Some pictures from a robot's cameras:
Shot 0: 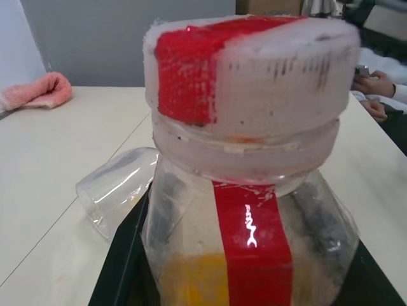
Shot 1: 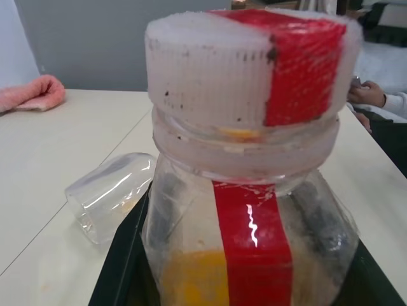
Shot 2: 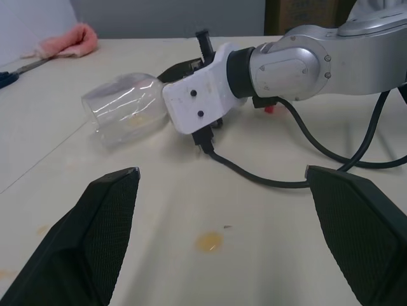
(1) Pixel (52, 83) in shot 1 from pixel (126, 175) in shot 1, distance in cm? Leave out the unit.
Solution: 44.8
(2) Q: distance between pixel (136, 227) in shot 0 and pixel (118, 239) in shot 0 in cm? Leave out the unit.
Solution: 0.6
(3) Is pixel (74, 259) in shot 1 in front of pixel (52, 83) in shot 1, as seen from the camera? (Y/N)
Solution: Y
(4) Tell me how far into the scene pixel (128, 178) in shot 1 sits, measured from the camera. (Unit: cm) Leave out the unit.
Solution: 23.1
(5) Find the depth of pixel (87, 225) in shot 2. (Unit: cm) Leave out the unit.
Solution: 6.2
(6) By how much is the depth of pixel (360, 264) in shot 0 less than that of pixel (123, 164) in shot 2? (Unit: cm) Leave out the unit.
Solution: 19.8
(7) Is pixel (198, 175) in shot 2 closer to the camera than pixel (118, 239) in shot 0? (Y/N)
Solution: N
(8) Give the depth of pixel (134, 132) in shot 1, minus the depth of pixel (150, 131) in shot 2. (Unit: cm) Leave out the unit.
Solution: 12.1
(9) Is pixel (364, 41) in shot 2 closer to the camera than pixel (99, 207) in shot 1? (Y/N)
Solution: Y
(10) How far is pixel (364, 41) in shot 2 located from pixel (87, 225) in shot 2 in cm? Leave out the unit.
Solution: 21.0
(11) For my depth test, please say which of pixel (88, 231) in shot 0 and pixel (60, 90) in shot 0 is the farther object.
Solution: pixel (60, 90) in shot 0
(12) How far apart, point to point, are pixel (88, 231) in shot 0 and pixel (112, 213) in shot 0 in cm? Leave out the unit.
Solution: 4.7
